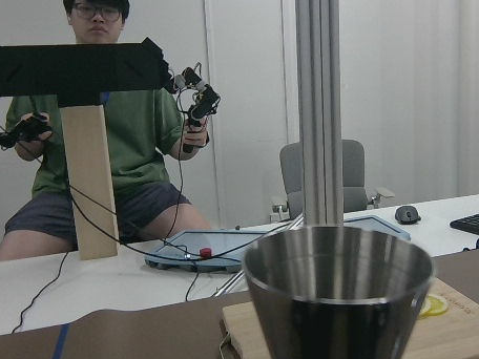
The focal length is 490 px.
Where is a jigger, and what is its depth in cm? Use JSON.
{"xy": [351, 331], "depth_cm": 18.7}
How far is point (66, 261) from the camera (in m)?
1.265
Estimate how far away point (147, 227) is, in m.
1.537
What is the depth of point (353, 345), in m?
0.188
